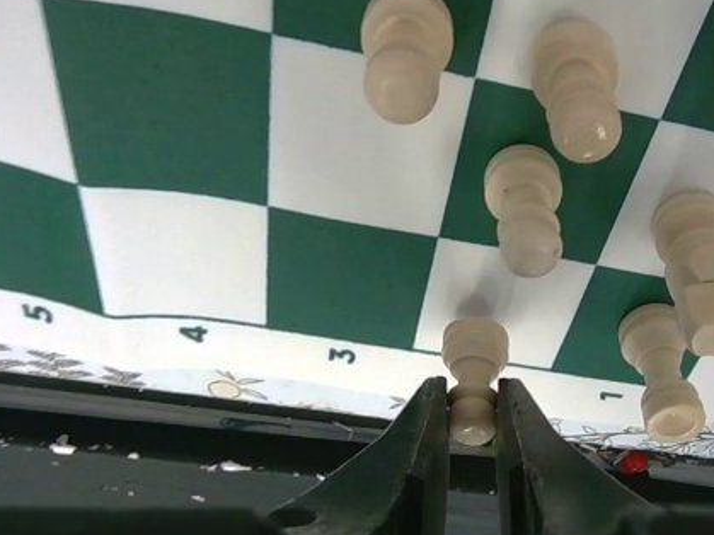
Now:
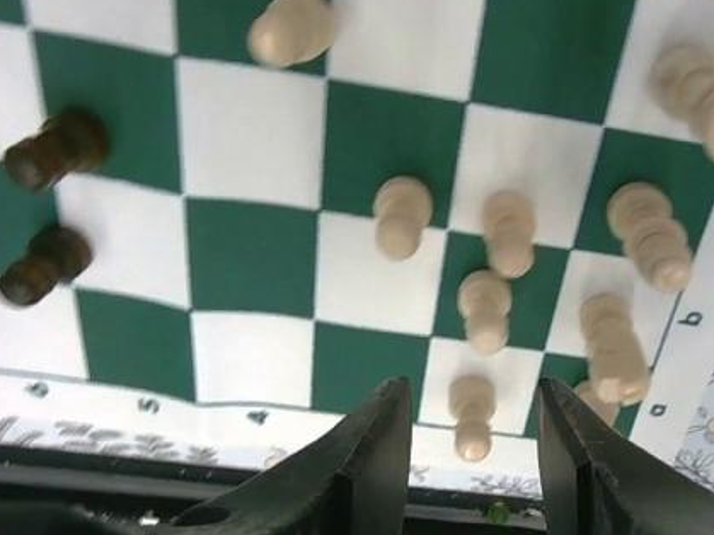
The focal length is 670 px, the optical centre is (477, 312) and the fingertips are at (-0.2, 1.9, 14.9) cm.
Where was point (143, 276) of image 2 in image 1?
out of view
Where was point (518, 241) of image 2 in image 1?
[598, 103]
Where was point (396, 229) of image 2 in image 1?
[397, 73]
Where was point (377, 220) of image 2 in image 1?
[366, 55]
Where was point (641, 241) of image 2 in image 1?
out of view
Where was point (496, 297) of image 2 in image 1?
[544, 186]
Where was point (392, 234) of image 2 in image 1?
[391, 80]
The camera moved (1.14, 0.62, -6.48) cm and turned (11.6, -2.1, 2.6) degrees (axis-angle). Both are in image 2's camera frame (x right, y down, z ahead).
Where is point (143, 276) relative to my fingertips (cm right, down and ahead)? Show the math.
Match in image 1: out of view, so can't triangulate
Estimated depth ≈ 20.0 cm
Right of the camera = (x - centre x) * depth / focal length = (143 - 477) * 20.0 / 670 = -10.0 cm
Down from the camera = (y - centre y) * depth / focal length = (276 - 312) * 20.0 / 670 = -1.1 cm
From the fingertips = (right, down, depth) - fingertips = (-10.0, -1.1, 20.0) - (-0.2, 1.9, 14.9) = (-9.8, -3.0, 5.1) cm
Would closing now pinch that exact spot? no
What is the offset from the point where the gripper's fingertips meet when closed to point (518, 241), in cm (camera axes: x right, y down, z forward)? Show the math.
Match in image 1: (598, 103)
Lens distortion: small
Corrected for the turn = (598, 103) rotated by (-11.6, 2.1, -2.6) degrees = (612, 238)
Shift in x = 612 - 518 = 94 px
Pixels from centre = 612 - 477 = 135 px
Depth = (focal length * move right - pixels from centre * move ahead) / shift = (670 * 1.14 - 135 * (-6.48)) / 94 = (763.8 - (-874.8)) / 94 = 1638.6 / 94 = 17.4 cm
Right of the camera = (x - centre x) * depth / focal length = (518 - 477) * 17.4 / 670 = 1.1 cm
Down from the camera = (y - centre y) * depth / focal length = (241 - 312) * 17.4 / 670 = -1.8 cm
From the fingertips = (right, down, depth) - fingertips = (1.1, -1.8, 17.4) - (-0.2, 1.9, 14.9) = (1.3, -3.7, 2.5) cm
Would closing now pinch that exact spot? no
